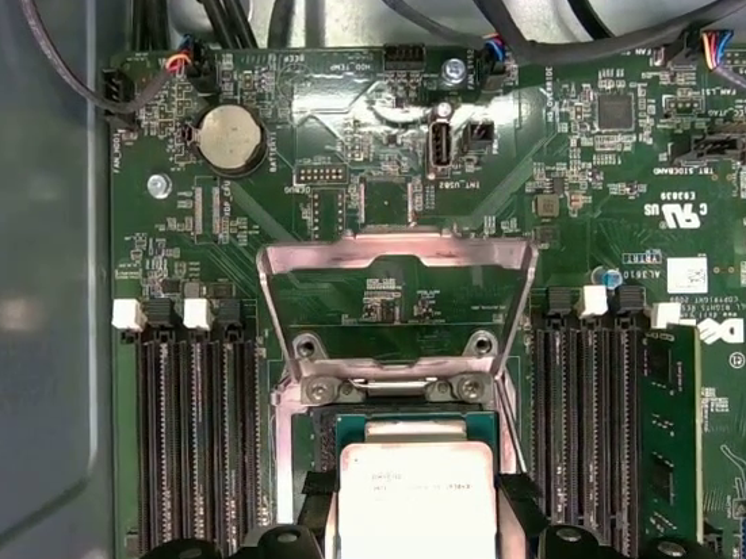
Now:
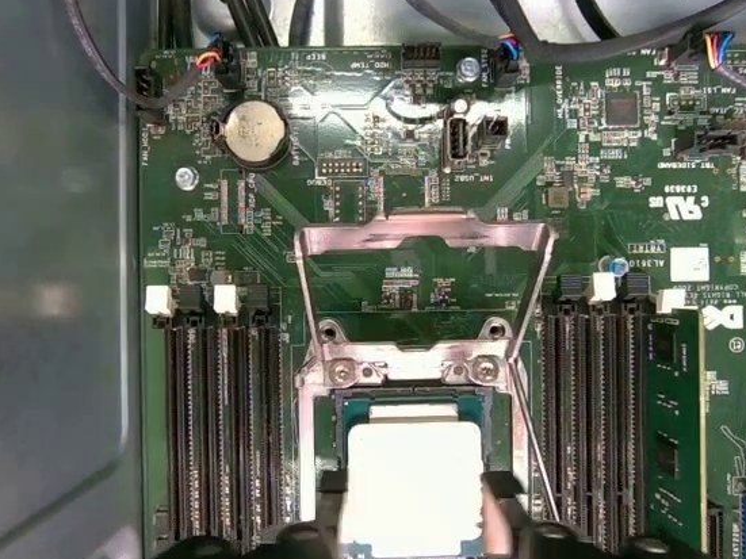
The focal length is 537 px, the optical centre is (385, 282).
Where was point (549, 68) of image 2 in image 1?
[538, 69]
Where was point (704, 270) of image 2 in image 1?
[702, 281]
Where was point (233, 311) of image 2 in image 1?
[204, 326]
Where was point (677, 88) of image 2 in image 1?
[674, 90]
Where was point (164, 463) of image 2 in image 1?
[136, 483]
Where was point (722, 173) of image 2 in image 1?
[721, 180]
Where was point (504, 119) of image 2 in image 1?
[490, 124]
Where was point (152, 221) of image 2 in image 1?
[123, 230]
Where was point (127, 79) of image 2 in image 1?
[96, 82]
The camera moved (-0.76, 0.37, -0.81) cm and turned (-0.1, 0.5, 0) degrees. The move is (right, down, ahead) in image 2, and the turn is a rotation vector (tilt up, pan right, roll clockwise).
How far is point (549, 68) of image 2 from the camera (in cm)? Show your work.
In image 1: (538, 69)
Lens distortion: small
With the camera's turn undone = (538, 69) rotated by (0.1, -0.5, 0) degrees = (533, 68)
Parallax in x = 533 - 549 = -16 px
Pixels from centre = 533 - 385 = 148 px
Depth = (focal length * move right - pixels from centre * move ahead) / parallax = (537 * (-0.76) - 148 * (-0.81)) / (-16) = (-408.12 - (-119.88)) / (-16) = -288.24 / (-16) = 18.0 cm
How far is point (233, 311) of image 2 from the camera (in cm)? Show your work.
In image 1: (204, 326)
Lens distortion: small
With the camera's turn undone = (204, 326) rotated by (0.1, -0.5, 0) degrees = (199, 325)
Parallax in x = 199 - 233 = -34 px
Pixels from centre = 199 - 385 = -186 px
Depth = (focal length * move right - pixels from centre * move ahead) / parallax = (537 * (-0.76) - (-186) * (-0.81)) / (-34) = (-408.12 - 150.66) / (-34) = -558.78 / (-34) = 16.4 cm
